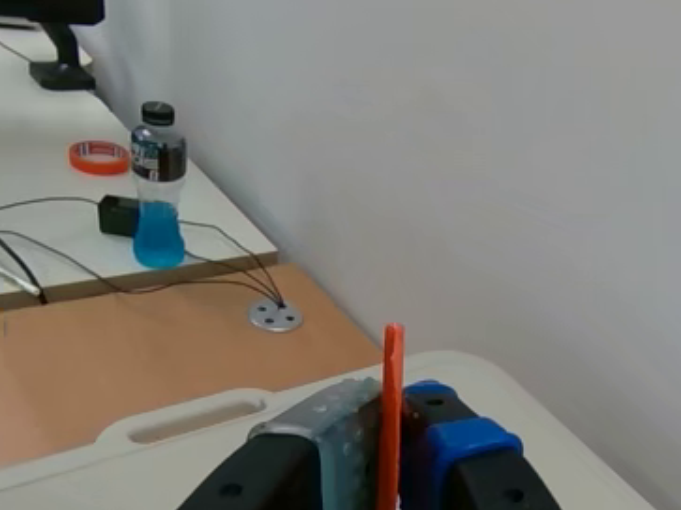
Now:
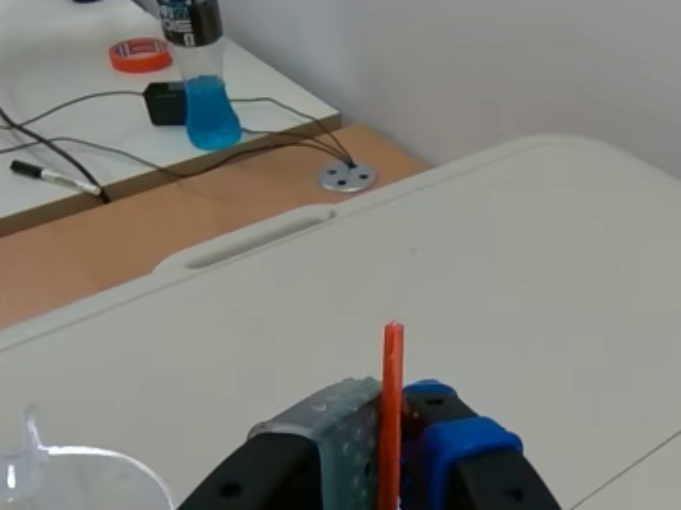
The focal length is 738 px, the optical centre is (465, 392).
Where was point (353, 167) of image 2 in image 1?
[282, 308]
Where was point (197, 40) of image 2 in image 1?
[161, 176]
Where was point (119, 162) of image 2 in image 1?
[62, 265]
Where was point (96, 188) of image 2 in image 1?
[36, 289]
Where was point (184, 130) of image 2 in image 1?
[131, 243]
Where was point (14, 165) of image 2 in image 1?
out of view
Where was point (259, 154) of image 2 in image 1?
[198, 283]
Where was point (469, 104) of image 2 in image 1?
[395, 279]
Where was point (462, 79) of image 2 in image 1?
[392, 258]
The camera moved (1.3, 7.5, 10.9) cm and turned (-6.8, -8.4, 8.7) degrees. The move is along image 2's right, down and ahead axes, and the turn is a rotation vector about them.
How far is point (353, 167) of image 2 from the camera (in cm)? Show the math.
In image 1: (282, 308)
Lens distortion: small
Corrected for the turn = (282, 308) rotated by (6.8, 8.4, -8.7) degrees = (374, 242)
Shift in y = 242 − 167 = 75 px
Pixels from centre = 242 − 392 = -150 px
Depth = (focal length × move down − pixels from centre × move ahead) ÷ shift = (738 × 7.5 − (-150) × 10.9) ÷ 75 = (5535 − (-1635)) ÷ 75 = 7170 ÷ 75 = 95.6 cm
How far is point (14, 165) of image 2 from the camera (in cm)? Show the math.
In image 1: out of view, so can't triangulate
Estimated depth ≈ 90.4 cm
